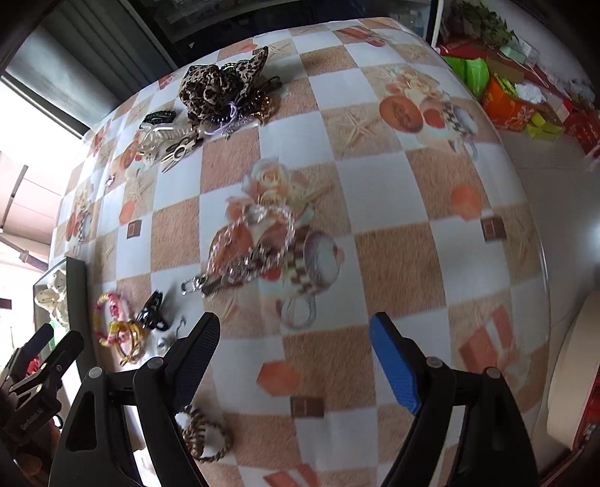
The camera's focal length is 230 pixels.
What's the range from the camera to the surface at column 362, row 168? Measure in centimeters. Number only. 17.6
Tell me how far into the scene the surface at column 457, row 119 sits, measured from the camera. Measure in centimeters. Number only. 15.7
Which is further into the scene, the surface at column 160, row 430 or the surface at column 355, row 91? surface at column 355, row 91
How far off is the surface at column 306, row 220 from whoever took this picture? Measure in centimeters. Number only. 17.7
